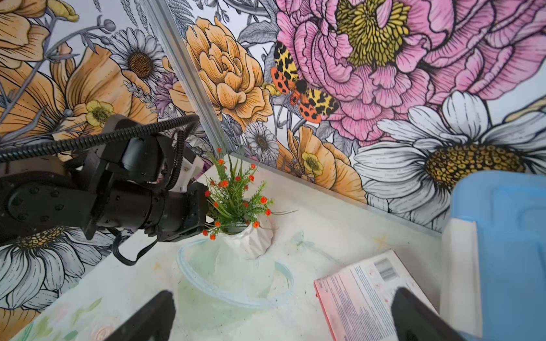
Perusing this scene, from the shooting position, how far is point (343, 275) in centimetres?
31.5

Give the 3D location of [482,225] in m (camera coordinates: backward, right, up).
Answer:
(-0.185, 0.186, -0.045)

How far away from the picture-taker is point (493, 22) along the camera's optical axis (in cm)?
20.8

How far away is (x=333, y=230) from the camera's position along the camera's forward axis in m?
0.42

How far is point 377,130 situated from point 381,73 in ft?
0.29

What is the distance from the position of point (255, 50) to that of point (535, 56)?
0.38 metres

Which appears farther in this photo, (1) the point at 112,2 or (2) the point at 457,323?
(1) the point at 112,2

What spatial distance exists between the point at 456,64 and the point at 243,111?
1.442ft

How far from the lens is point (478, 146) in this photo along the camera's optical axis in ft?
0.90

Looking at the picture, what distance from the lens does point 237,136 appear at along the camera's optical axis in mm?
677

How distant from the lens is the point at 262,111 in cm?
52.8

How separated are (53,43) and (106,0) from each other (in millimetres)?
132

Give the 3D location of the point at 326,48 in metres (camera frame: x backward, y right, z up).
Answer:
(-0.333, 0.083, 0.173)

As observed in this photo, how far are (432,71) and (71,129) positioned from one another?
2.210 ft

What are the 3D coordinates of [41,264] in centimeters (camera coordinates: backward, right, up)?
(-49.2, -50.7, -19.3)

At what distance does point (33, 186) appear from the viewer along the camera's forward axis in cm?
20.0

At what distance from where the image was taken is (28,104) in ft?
1.42

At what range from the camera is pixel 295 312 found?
1.116 feet

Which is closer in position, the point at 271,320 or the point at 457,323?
the point at 457,323

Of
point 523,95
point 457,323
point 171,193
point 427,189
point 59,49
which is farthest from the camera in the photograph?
point 59,49

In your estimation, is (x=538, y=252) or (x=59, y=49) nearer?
(x=538, y=252)

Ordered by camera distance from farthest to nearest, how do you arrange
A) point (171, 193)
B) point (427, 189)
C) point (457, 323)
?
point (427, 189) > point (171, 193) > point (457, 323)

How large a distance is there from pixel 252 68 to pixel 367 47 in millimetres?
242
